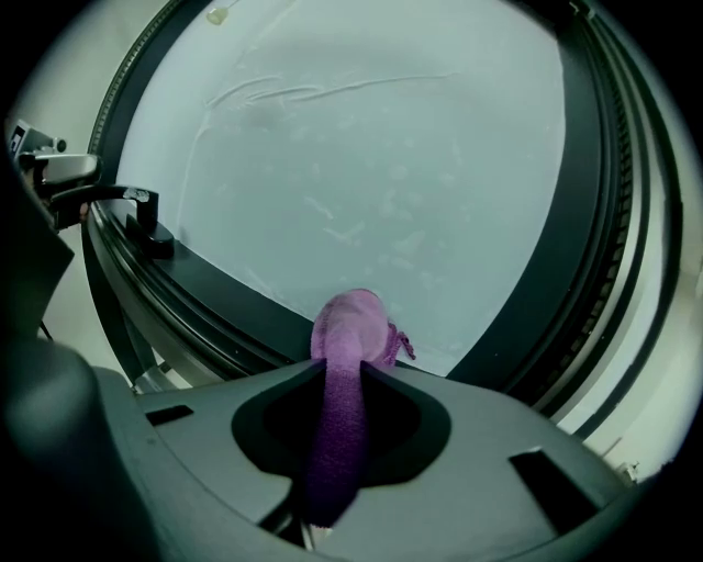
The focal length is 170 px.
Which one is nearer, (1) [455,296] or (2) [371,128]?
(2) [371,128]

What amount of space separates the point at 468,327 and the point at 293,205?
0.20 m

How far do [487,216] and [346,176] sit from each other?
0.401 feet

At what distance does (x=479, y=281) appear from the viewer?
0.425 feet

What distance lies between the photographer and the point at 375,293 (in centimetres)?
14.4

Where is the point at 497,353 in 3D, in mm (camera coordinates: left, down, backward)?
(-162, 83, -141)

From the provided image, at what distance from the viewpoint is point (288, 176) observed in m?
0.12

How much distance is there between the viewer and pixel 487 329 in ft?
0.46

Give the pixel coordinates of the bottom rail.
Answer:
[208, 290]

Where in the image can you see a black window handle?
(143, 214)

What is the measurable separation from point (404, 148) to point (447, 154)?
0.04 metres

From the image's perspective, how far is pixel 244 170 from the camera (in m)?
0.12

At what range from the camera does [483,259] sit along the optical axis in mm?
124

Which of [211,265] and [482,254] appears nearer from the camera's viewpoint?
[482,254]

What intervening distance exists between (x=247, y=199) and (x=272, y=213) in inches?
1.27

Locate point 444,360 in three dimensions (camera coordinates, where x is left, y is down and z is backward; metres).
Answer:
(-0.101, 0.089, -0.157)

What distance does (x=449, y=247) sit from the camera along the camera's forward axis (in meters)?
0.12

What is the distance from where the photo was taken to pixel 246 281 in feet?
0.51

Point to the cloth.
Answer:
(349, 328)

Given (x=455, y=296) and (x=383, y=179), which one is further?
(x=455, y=296)
